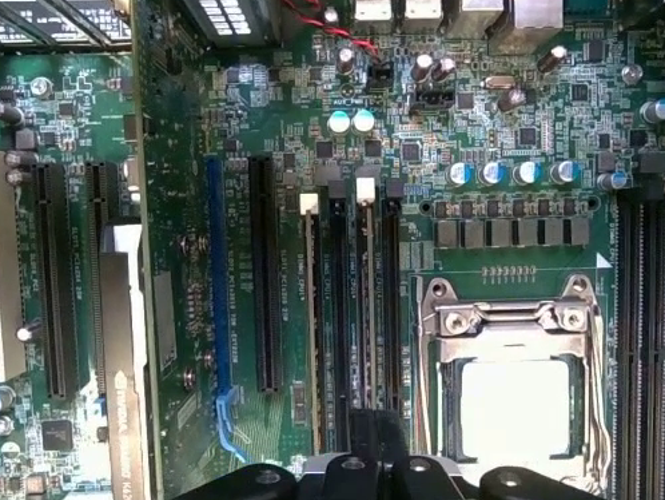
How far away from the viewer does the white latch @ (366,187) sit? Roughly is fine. about 19 cm
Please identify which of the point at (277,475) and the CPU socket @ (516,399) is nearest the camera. the point at (277,475)
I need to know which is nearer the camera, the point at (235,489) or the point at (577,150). the point at (235,489)
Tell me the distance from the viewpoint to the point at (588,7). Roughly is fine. about 20 cm
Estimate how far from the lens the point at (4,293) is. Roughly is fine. about 19 cm
